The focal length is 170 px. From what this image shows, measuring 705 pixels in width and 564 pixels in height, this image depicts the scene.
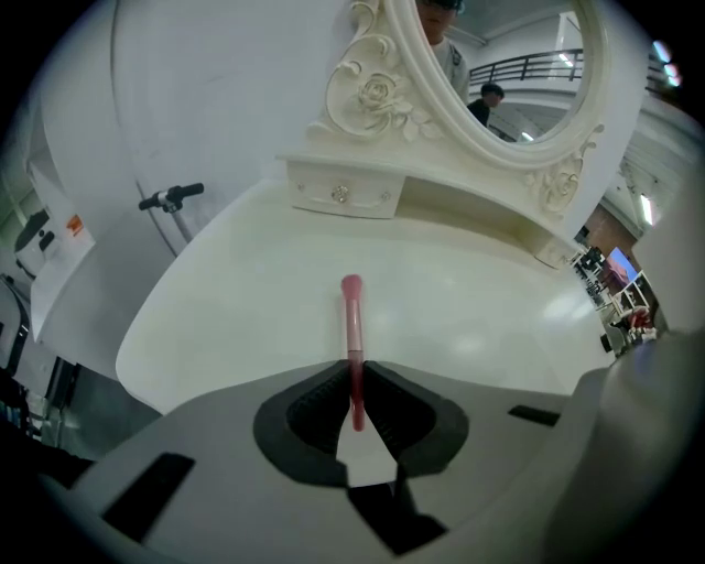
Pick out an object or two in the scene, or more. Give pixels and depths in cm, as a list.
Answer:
- tabletop (475, 320): 16.5 cm

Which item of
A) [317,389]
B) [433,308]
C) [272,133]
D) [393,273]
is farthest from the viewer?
[272,133]

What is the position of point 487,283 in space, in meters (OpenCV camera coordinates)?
(0.194, 0.007, 0.206)

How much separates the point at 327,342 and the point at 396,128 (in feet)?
1.161

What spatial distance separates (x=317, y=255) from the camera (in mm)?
199

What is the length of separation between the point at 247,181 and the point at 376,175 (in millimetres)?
319

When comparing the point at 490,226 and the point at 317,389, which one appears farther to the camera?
the point at 490,226

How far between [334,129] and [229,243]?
26.1cm

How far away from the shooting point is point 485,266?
0.231m

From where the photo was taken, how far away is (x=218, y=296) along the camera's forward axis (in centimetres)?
14.6

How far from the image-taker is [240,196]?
27.8cm

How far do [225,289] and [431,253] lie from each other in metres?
0.266

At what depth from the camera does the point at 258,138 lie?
0.825 ft

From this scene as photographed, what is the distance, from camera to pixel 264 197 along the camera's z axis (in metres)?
0.278

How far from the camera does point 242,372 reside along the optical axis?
109 millimetres

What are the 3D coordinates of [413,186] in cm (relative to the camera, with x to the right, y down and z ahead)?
(11.8, -18.7, 30.0)

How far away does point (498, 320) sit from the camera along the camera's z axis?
6.58 inches

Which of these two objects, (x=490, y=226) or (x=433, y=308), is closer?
(x=433, y=308)
